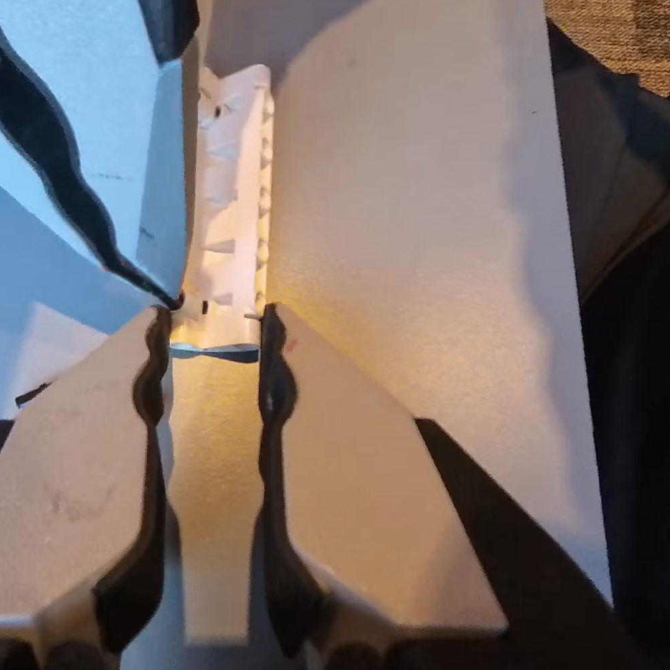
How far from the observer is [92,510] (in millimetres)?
70

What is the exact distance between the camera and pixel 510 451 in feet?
0.527

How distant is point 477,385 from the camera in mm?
164

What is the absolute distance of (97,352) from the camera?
4.04 inches

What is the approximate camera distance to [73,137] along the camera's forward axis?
93 millimetres

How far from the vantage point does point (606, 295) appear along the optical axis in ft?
0.827

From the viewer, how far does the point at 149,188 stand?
0.333 feet

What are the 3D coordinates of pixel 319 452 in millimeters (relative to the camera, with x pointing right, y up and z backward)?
(-4, -19, -88)

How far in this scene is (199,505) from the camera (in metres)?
0.137

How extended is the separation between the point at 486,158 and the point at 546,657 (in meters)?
0.154

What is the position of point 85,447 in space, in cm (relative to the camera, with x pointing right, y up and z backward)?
(-4.1, -1.9, -8.0)

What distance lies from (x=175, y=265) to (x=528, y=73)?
141 mm

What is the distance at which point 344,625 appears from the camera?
0.220ft

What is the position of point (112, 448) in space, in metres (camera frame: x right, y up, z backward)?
(-0.037, -0.019, -0.081)
